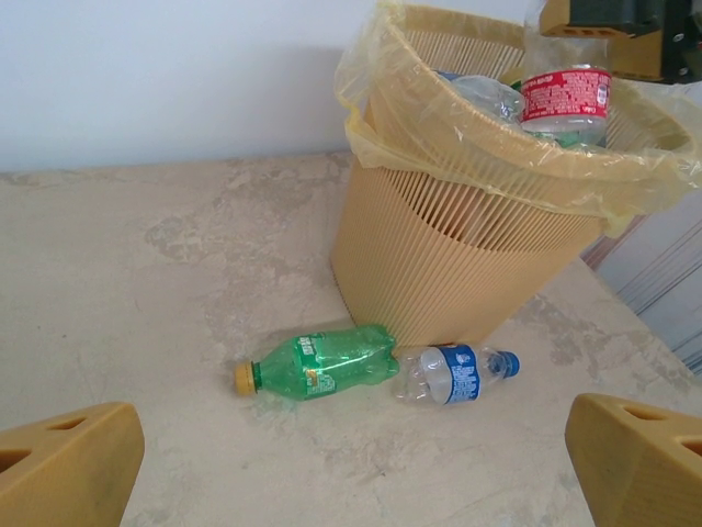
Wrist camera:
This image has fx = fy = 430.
<question>tcp to the bin seen at (439, 265) along the approach axis, how far</question>
<answer>0.262 m along the approach axis.</answer>
<question>tcp to the loose green bottle seen at (319, 366) along the approach axis, how far</question>
<answer>0.251 m along the approach axis.</answer>
<question>tcp to the translucent yellow bag liner seen at (516, 165) along the approach axis, how far</question>
<answer>0.209 m along the approach axis.</answer>
<question>which direction should the robot hand go, and how much, to face the translucent yellow bag liner seen at (516, 165) straight on</question>
<answer>Translate 0.108 m right and 0.006 m up.</answer>
